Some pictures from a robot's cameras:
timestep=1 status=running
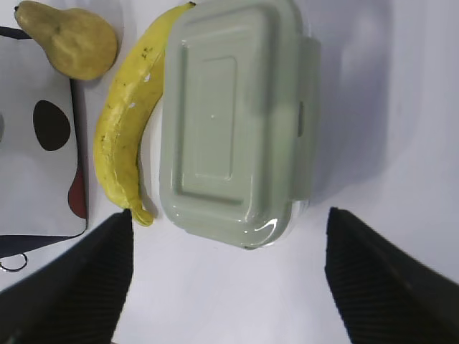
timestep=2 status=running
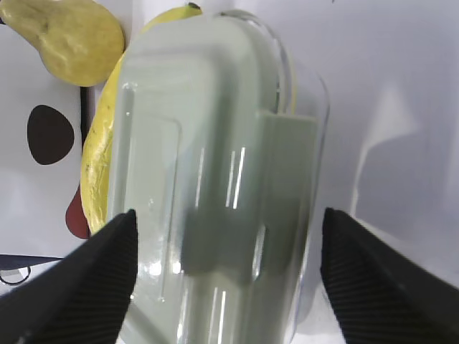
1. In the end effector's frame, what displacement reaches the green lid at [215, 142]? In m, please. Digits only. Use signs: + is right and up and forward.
-0.003, 0.035, -0.005
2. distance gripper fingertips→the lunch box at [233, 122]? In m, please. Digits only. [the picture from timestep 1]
0.087
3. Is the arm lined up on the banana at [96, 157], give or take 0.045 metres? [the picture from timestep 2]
No
